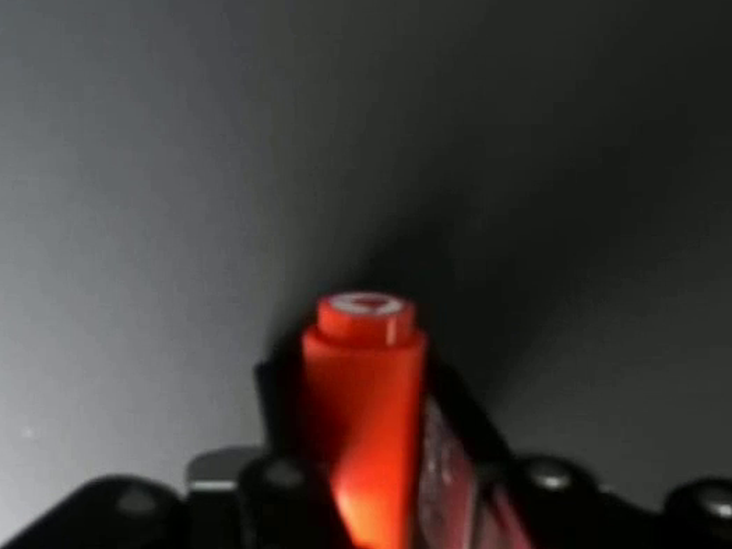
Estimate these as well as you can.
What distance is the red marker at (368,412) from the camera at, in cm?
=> 15.6
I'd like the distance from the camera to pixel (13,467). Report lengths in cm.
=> 17.1
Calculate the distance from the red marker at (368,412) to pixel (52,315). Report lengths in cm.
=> 5.5
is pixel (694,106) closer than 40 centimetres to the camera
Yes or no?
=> yes
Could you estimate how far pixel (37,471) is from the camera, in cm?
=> 17.2
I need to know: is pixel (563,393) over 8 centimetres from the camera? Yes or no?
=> yes
